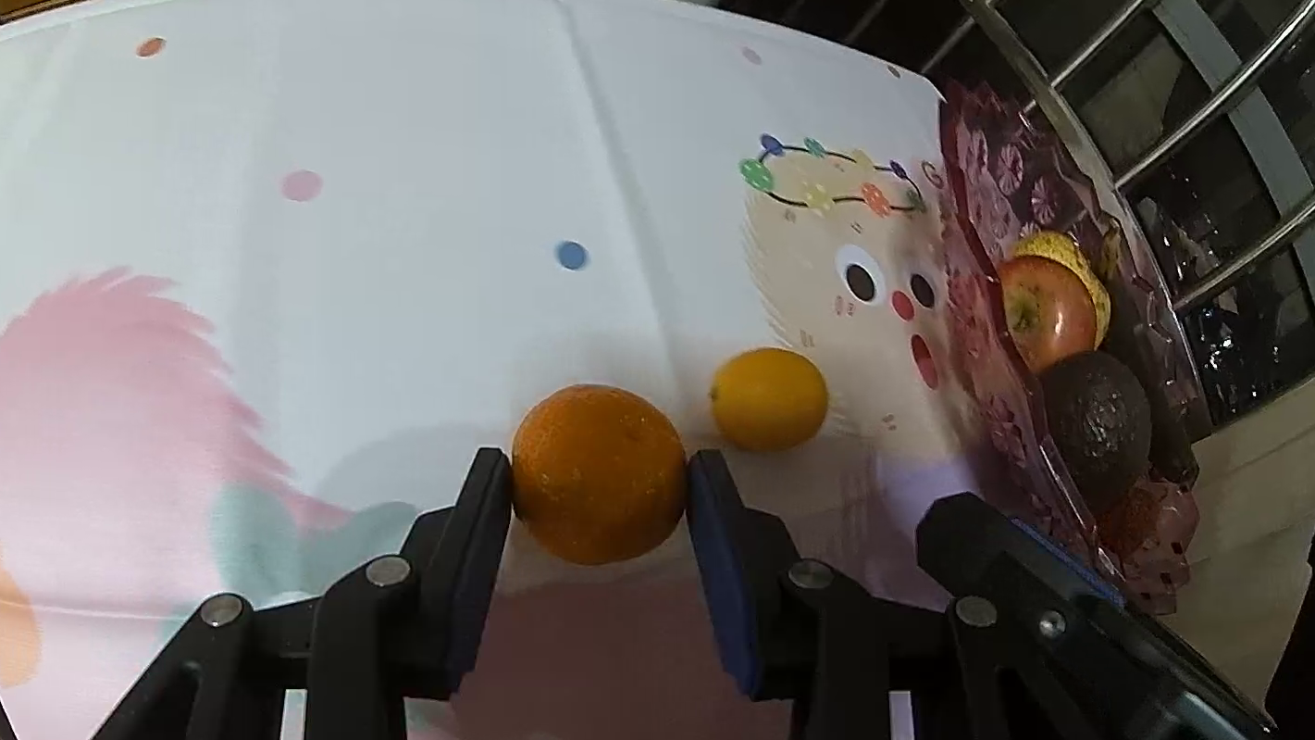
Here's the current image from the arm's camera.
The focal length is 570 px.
Q: distance between the childish cartoon-print cloth located at (210,273) and the apple located at (1048,302)?
29.4 centimetres.
How broad is the orange located at (595,457)?
3.5 centimetres.
Is the orange located at (595,457) nearer to the camera than the childish cartoon-print cloth located at (210,273), or the other way round?
The orange.
